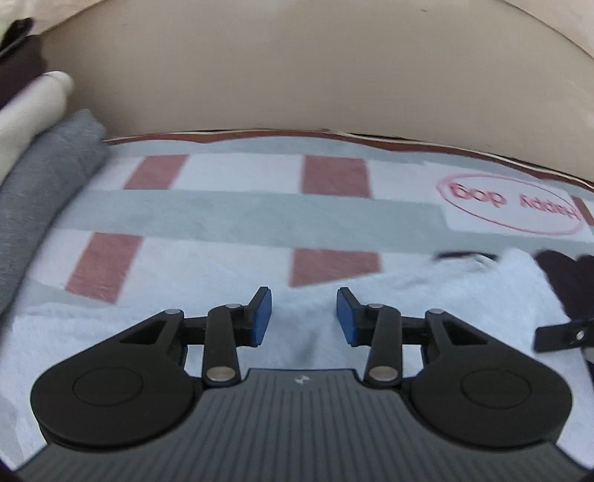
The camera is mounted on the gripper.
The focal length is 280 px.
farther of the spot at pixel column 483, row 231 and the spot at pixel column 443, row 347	spot at pixel column 483, row 231
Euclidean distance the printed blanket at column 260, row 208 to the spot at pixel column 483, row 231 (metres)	0.216
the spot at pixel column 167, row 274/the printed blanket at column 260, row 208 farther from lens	printed blanket at column 260, row 208
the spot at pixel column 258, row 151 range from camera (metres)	0.295
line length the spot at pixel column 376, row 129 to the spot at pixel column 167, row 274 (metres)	0.287
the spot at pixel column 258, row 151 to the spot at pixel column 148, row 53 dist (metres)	0.197
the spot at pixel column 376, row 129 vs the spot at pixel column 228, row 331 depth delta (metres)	0.233
